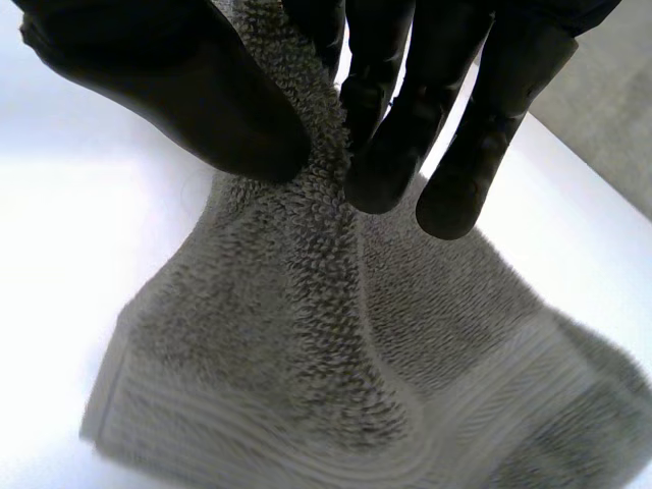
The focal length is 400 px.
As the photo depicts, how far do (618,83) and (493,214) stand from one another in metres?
0.351

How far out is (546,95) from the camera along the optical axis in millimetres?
618

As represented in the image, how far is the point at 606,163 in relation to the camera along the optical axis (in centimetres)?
56.8

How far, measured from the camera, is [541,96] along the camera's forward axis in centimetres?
62.5

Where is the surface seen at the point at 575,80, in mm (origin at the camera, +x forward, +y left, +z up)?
(584, -372, 236)

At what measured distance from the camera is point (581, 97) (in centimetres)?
58.1

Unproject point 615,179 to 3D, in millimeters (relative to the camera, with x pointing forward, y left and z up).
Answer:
(561, -414, 87)

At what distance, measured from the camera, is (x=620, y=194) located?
0.556m

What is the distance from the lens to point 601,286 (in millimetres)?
363

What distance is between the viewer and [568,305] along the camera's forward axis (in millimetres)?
326

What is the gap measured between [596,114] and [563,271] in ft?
1.136

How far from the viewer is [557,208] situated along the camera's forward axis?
17.25 inches

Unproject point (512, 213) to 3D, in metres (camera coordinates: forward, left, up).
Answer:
(0.392, -0.187, 0.027)

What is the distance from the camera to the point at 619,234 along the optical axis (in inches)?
18.12

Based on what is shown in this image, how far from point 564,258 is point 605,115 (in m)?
0.320
